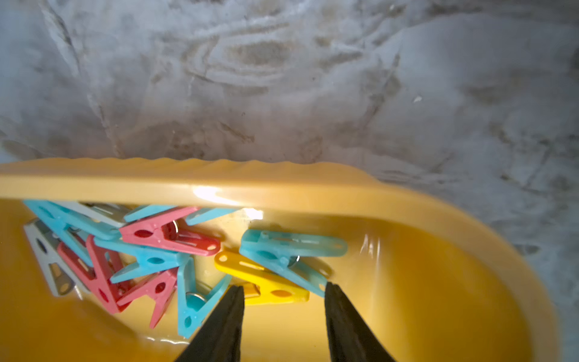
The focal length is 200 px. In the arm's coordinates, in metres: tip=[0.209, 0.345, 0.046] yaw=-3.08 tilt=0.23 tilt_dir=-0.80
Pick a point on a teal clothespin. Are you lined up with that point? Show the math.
Teal clothespin: pixel (291, 247)
Spot straight below the gripper: (291, 268)
Offset right in the picture ≈ 0.000 m
Offset up in the picture ≈ 0.013 m
Picture right, in the arm's axes = (cos(yaw), sin(yaw)) = (cos(-3.08), sin(-3.08)) = (-0.998, -0.062)
Picture up, in the arm's axes = (-sin(yaw), cos(yaw)) = (0.062, -0.998)
Move = offset right · picture right + offset up · picture up = 0.000 · (-0.998, -0.062) + 0.013 · (0.062, -0.998) = (0.001, -0.013) m
Target = tip + move = (0.209, 0.345) + (0.001, -0.013) = (0.210, 0.332) m
Distance to move = √(0.001² + (-0.013)²) = 0.013 m
Lined up (within 0.02 m)? 0.013 < 0.02, so yes
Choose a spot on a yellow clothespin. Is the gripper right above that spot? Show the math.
Yellow clothespin: pixel (269, 284)
Spot straight below the gripper: (291, 268)
Offset right in the picture ≈ -0.013 m
Offset up in the picture ≈ -0.012 m
Picture right, in the arm's axes = (cos(yaw), sin(yaw)) = (cos(-3.08), sin(-3.08)) = (-0.998, -0.062)
Picture up, in the arm's axes = (-sin(yaw), cos(yaw)) = (0.062, -0.998)
Move = offset right · picture right + offset up · picture up = -0.013 · (-0.998, -0.062) + (-0.012) · (0.062, -0.998) = (0.012, 0.013) m
Target = tip + move = (0.209, 0.345) + (0.012, 0.013) = (0.221, 0.358) m
Distance to move = √(0.012² + 0.013²) = 0.018 m
Lined up (within 0.02 m)? 0.018 < 0.02, so yes
